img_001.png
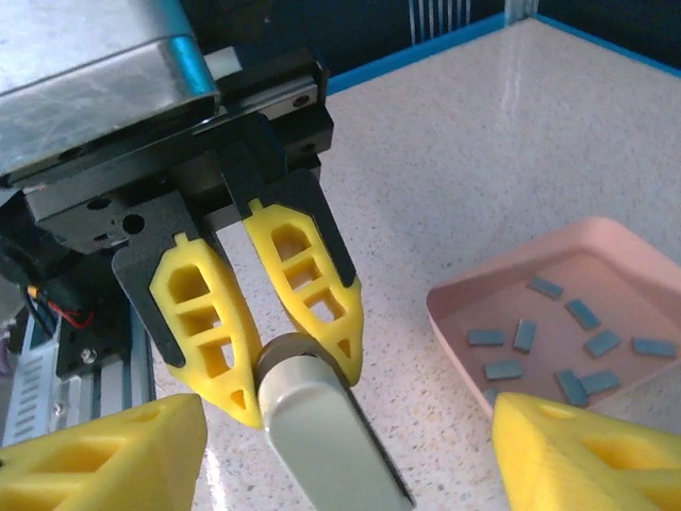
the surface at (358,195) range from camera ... 49.6 cm
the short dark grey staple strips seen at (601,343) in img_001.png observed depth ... 31.8 cm
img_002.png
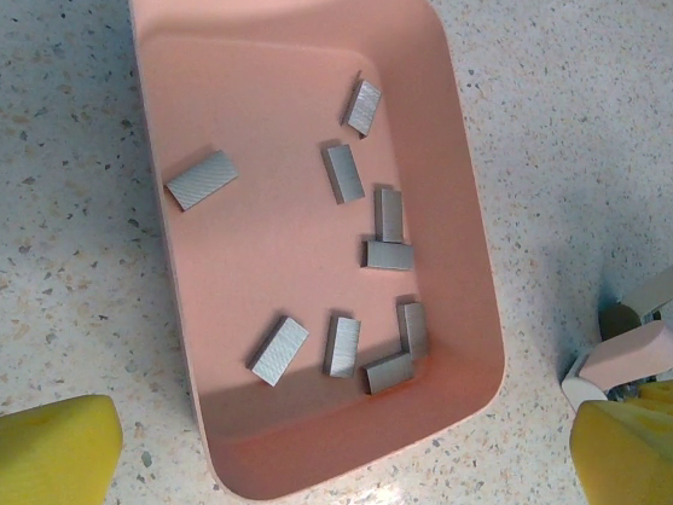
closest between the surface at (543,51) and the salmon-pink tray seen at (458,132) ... the salmon-pink tray seen at (458,132)
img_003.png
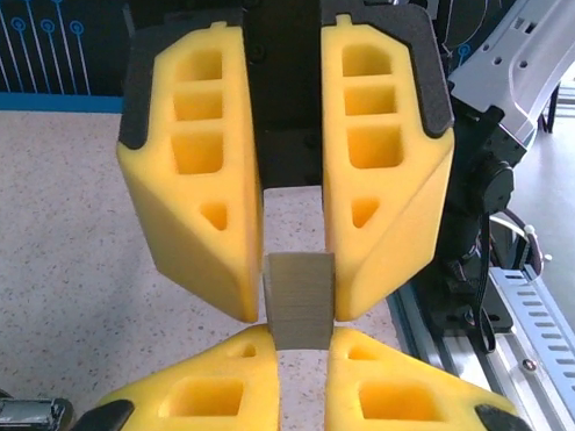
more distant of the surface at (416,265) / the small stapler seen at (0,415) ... the small stapler seen at (0,415)
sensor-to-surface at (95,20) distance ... 58.2 cm
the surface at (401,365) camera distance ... 7.5 cm
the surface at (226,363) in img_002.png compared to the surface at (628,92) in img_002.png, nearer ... the surface at (226,363) in img_002.png
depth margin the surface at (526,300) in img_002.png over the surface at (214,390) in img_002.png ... 9.6 cm
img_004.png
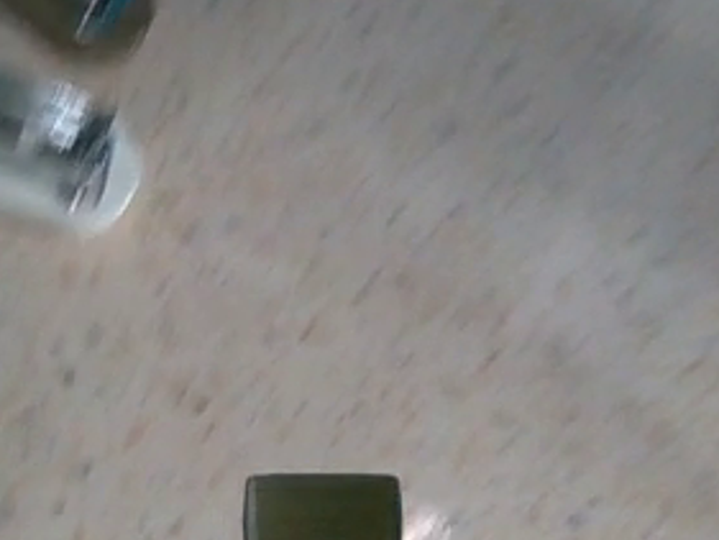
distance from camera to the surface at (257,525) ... 8.0 cm
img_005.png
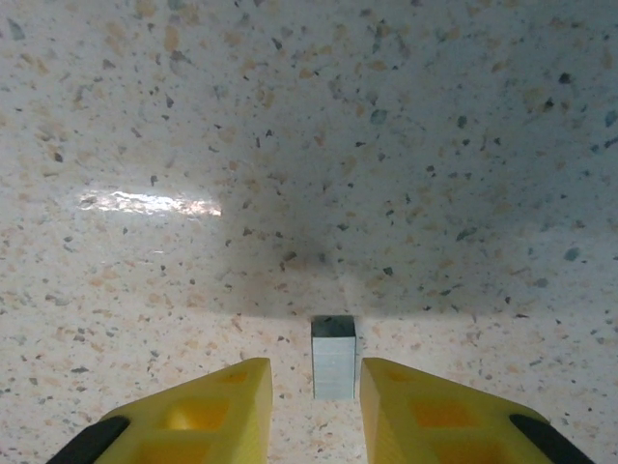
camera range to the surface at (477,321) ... 10.6 cm
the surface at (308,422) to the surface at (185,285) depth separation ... 2.7 cm
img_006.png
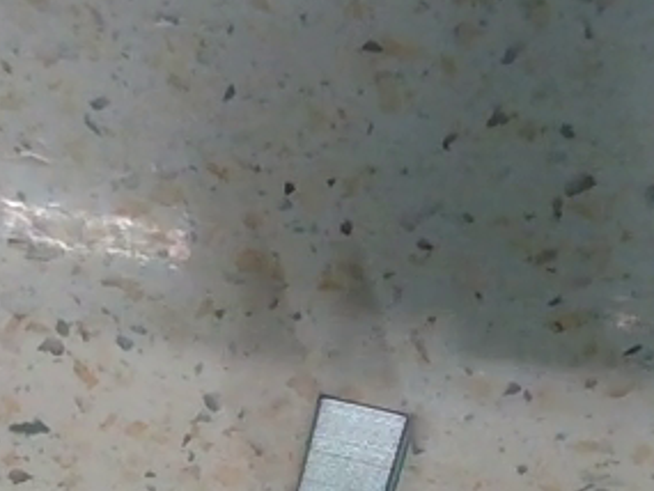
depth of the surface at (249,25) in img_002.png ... 19.4 cm
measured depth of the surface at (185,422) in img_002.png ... 17.7 cm
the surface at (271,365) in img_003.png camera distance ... 7.6 cm
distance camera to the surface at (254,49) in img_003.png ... 12.5 cm
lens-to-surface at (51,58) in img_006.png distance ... 10.6 cm
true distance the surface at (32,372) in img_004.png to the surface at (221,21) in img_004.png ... 9.5 cm
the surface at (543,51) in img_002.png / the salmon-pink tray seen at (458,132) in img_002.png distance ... 15.9 cm
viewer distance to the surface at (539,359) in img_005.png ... 11.3 cm
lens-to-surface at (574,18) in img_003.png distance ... 29.9 cm
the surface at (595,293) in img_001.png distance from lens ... 35.1 cm
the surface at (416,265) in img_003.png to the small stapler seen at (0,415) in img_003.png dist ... 28.7 cm
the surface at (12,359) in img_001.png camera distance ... 43.2 cm
